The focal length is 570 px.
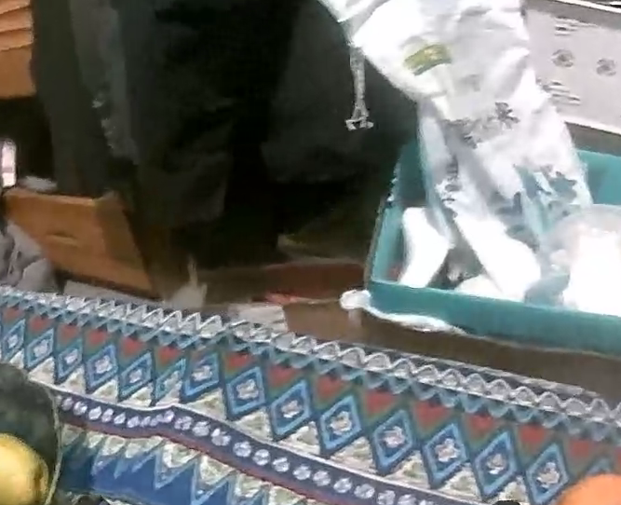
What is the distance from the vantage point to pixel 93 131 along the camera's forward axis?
697mm

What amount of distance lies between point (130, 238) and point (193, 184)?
0.344 m

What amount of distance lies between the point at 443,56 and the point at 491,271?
0.681 feet

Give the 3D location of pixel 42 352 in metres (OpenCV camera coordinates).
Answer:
(-0.237, 0.081, 0.464)

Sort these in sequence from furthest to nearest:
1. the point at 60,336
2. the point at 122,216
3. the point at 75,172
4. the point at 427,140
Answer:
the point at 122,216, the point at 75,172, the point at 427,140, the point at 60,336

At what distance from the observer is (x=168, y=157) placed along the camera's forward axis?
0.620m

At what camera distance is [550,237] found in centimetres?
52.5

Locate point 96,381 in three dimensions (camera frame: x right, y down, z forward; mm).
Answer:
(-174, 100, 436)

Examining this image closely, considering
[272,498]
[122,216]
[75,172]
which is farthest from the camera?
[122,216]

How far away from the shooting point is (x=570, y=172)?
60.2cm

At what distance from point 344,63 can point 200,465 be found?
0.428 m

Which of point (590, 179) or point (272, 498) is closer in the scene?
point (272, 498)

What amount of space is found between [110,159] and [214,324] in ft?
1.225

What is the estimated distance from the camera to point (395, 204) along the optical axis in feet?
1.983

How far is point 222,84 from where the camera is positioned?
0.605 metres

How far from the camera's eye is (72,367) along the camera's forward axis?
448mm

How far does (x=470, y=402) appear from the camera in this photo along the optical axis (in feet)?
1.207

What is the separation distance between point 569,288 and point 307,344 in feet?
0.861

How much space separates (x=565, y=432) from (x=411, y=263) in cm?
27.1

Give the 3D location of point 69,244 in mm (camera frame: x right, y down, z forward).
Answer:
(-452, -27, 1022)

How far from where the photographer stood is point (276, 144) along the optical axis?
69.2cm

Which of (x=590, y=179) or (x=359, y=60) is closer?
(x=359, y=60)
